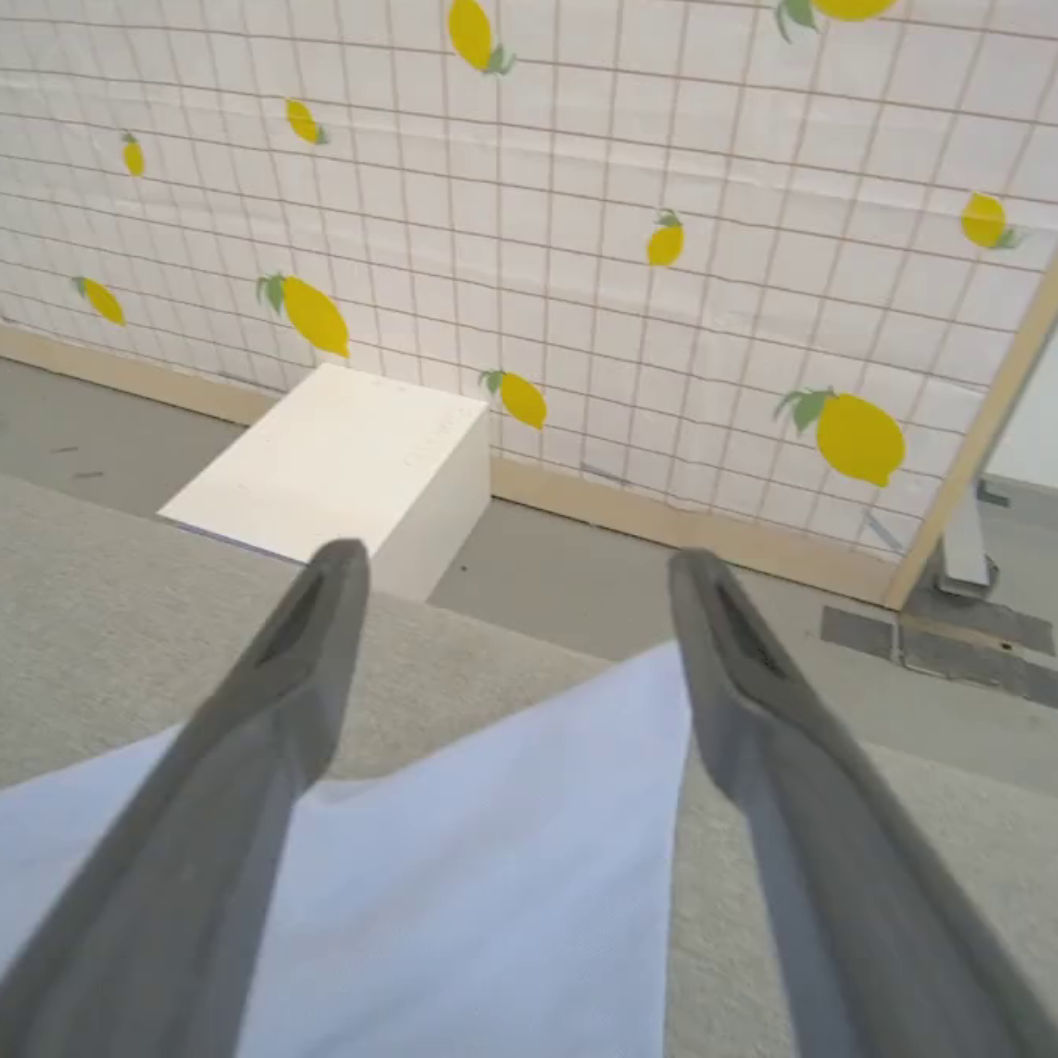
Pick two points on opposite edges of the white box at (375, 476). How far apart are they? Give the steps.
Actual size ~ 27.8 cm
Opposite edges: (242, 433), (481, 512)
Apparent size = sqrt((481 - 242)**2 + (512 - 433)**2) = 252 px
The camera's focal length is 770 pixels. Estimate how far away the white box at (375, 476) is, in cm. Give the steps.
Distance = focal length * actual size / apparent size = 770 * 27.8 / 252 = 84.9 cm
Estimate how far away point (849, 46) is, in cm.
53.2
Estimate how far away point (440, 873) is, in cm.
25.8
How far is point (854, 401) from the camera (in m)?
0.689
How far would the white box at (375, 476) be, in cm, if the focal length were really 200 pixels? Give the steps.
Distance = focal length * actual size / apparent size = 200 * 27.8 / 252 = 22.1 cm
